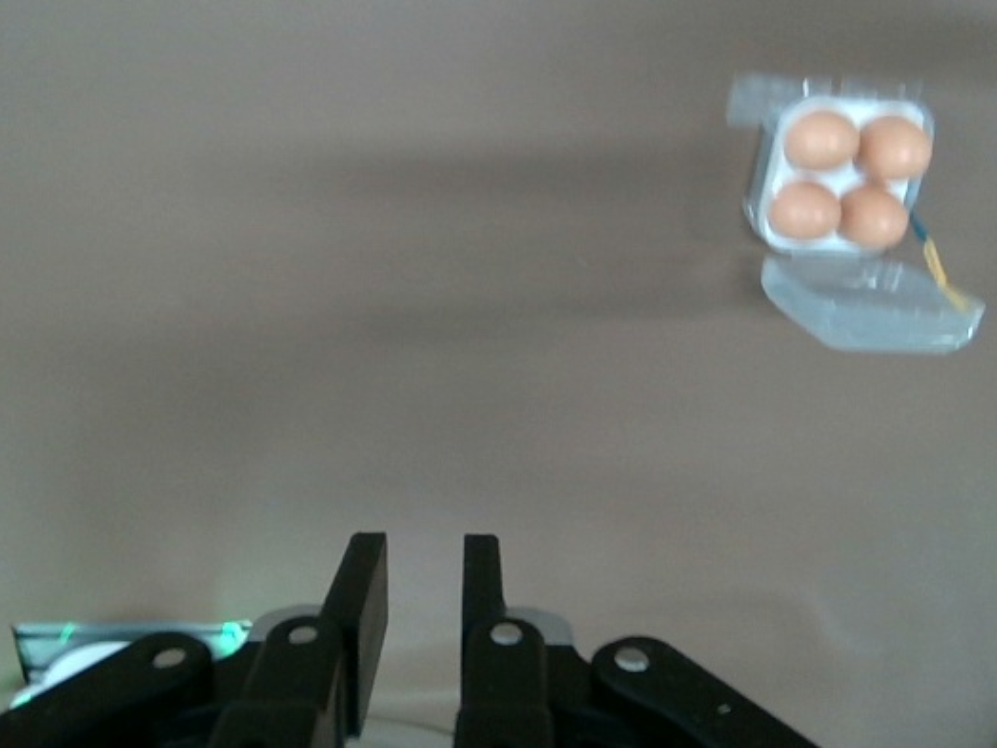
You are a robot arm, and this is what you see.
1. Hey, how wide's the smooth tan egg near (803, 214), in cm? Format: JSON
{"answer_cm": 4.4}
2. What depth does the camera see the tan-brown egg near (897, 149) at, in cm? Format: JSON
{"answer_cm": 45.7}
